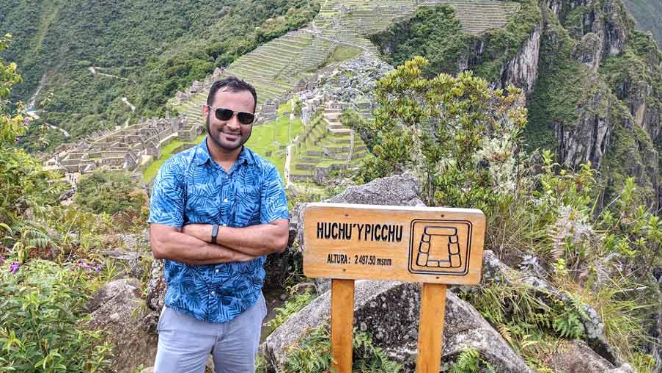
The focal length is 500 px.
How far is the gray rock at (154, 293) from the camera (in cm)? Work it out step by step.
Endpoints: (159, 259), (151, 327)
Real size ≈ 40.9 cm
Apparent size = √((159 - 151)² + (327 - 259)²) = 68 px
Distance from the camera = focal length · real size / apparent size = 500 · 40.9 / 68 = 300.7 cm
